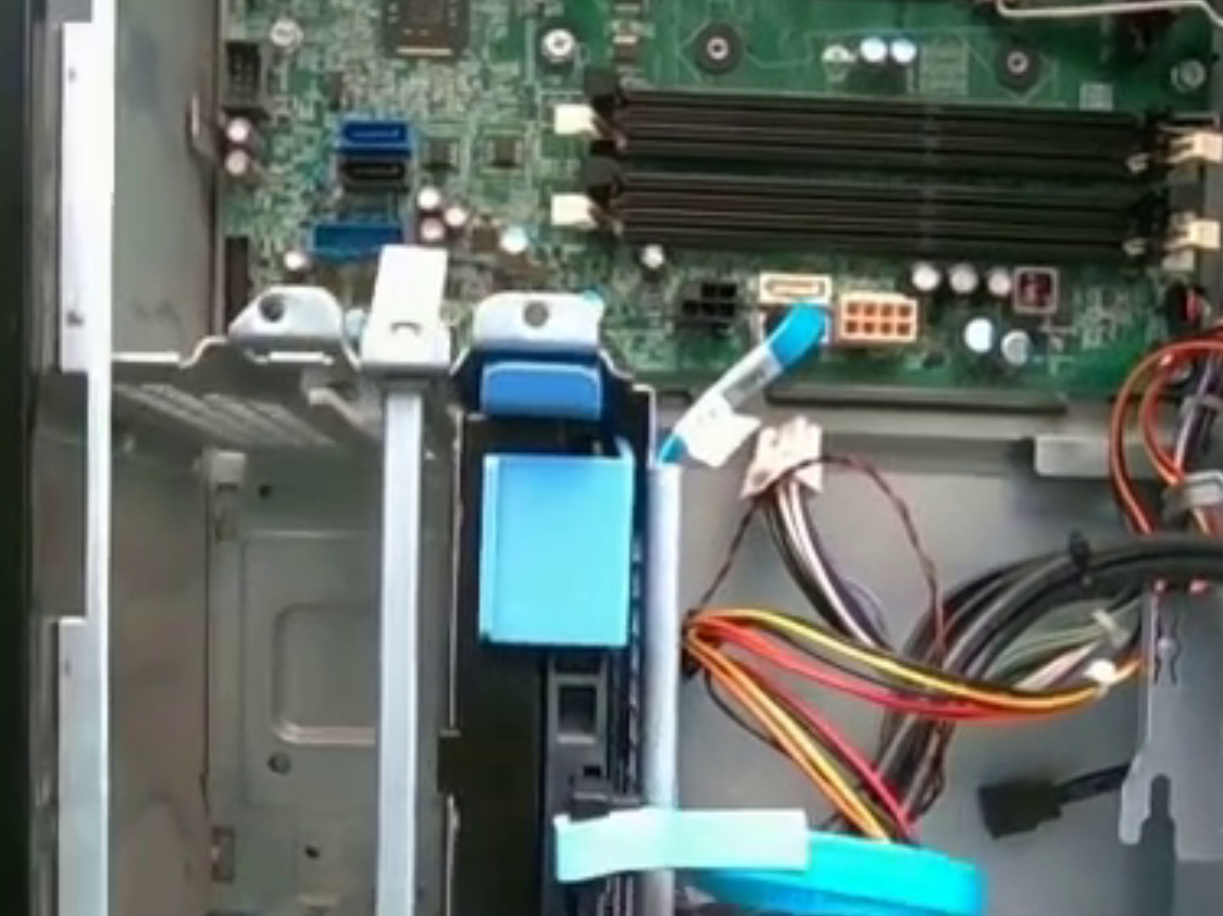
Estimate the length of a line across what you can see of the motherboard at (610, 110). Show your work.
Real span ≈ 24.0 cm
Endpoints: (223, 110), (1205, 110)
Apparent span = 1205 - 223 = 982 px
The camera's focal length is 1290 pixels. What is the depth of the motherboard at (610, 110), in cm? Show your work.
Depth = focal length × real span / apparent span = 1290 × 24.0 / 982 = 31.5 cm
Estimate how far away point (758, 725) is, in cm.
27.1
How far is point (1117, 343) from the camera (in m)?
0.32
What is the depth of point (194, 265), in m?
0.30
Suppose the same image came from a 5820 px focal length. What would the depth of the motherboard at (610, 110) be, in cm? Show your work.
Depth = focal length × real span / apparent span = 5820 × 24.0 / 982 = 142.2 cm
